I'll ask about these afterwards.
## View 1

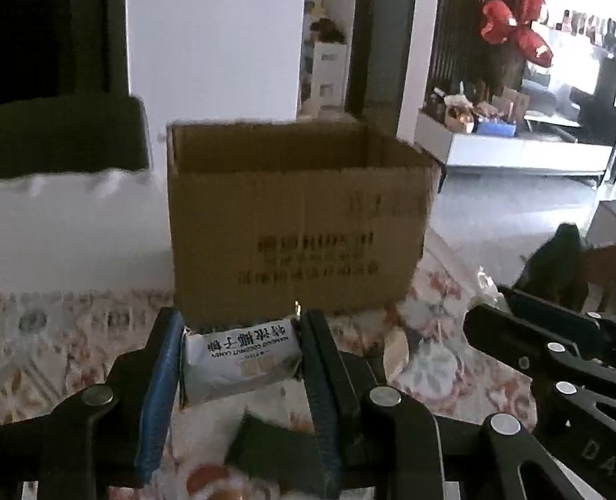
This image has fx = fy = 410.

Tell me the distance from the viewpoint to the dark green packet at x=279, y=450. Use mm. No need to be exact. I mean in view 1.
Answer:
269 mm
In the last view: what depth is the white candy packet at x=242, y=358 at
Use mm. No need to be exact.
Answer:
113 mm
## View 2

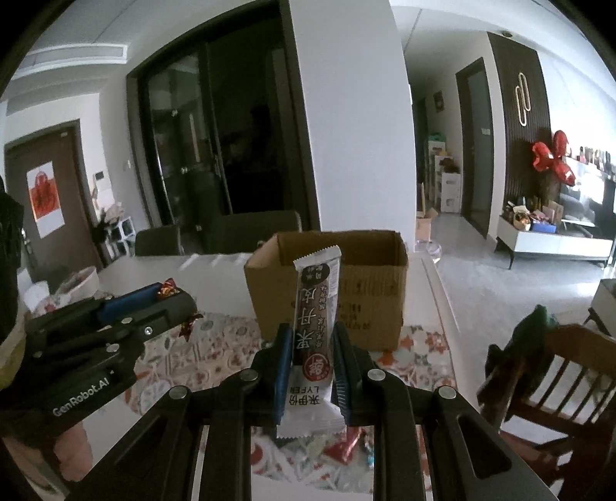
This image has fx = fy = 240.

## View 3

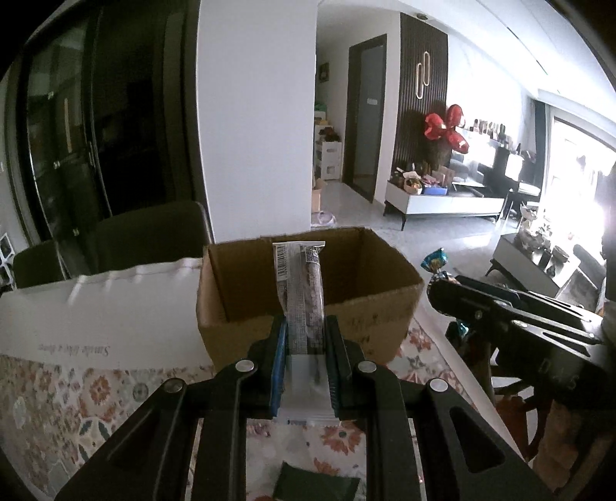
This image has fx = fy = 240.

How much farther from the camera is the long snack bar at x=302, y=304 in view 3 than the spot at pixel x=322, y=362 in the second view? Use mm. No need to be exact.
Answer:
28 mm
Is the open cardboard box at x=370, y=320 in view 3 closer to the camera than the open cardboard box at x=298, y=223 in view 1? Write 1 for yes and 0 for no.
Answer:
1
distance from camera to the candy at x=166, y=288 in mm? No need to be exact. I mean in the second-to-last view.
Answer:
146 mm
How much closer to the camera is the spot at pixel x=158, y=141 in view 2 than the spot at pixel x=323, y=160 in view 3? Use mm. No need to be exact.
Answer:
1720 mm
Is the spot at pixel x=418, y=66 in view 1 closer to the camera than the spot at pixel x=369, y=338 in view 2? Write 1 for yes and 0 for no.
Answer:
0
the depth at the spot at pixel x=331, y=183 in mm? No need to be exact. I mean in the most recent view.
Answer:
3307 mm
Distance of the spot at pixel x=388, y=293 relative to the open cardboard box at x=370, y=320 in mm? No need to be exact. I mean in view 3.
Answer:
34 mm
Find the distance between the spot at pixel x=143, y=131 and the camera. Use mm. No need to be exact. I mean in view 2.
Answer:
1429 mm
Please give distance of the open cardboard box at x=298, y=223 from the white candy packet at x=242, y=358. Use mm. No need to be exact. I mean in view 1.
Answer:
220 mm
